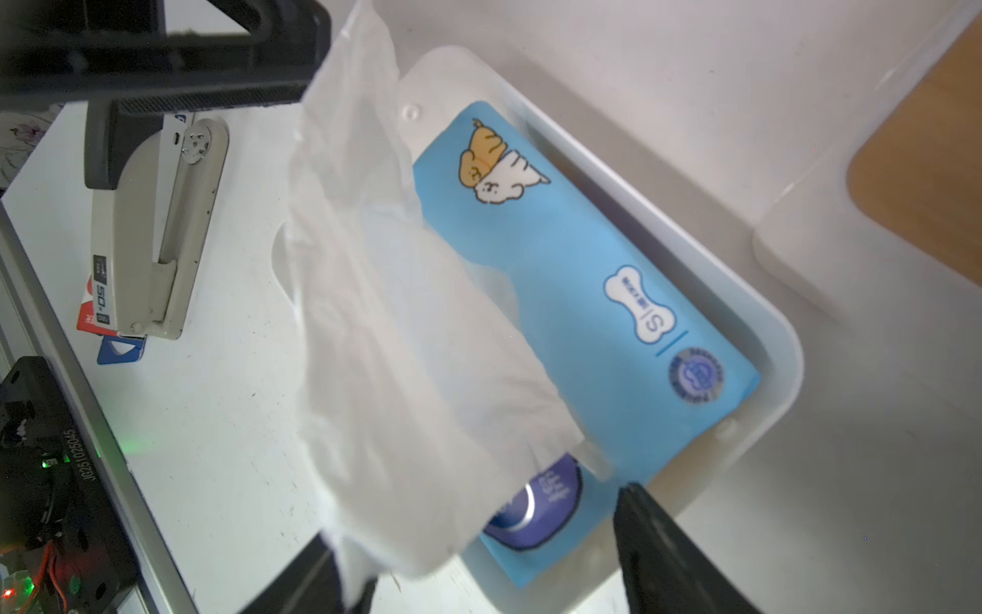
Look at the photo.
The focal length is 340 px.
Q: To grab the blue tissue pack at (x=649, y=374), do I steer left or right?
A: Right
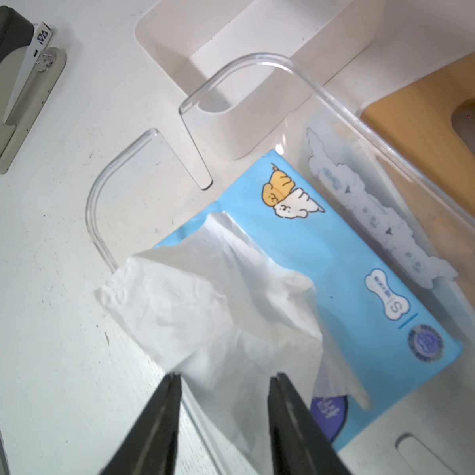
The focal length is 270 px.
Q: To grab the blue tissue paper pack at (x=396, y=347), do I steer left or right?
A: Right
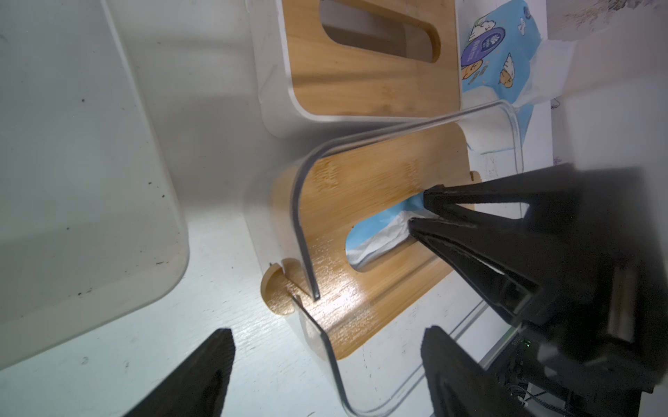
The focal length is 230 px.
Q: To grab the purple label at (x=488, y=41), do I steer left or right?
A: Right
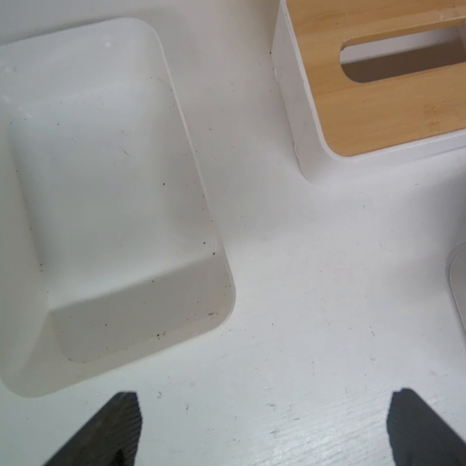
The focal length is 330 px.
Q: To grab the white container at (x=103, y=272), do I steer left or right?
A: Left
